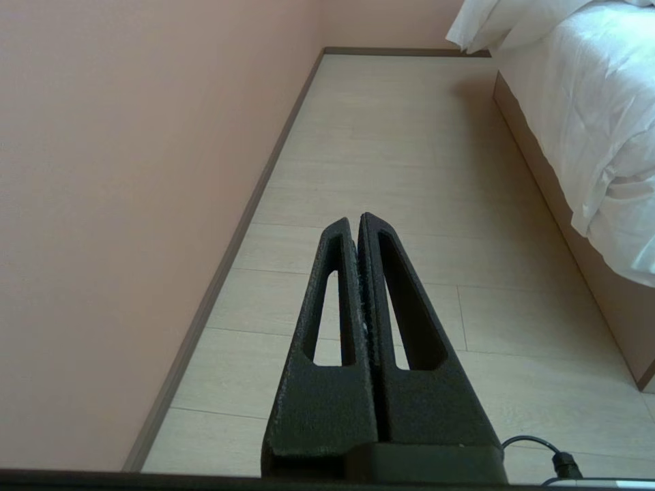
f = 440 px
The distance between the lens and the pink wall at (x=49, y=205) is 486 mm.
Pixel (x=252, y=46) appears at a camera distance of 1226 mm.
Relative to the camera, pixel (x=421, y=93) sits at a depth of 2149 mm.
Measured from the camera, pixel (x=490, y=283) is 1069 mm away.
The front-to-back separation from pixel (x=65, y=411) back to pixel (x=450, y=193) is 878 mm.
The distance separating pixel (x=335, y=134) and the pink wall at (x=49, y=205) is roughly 1392 mm.
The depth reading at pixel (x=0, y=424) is 433 mm.
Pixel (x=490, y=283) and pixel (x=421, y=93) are 1358 mm apart.
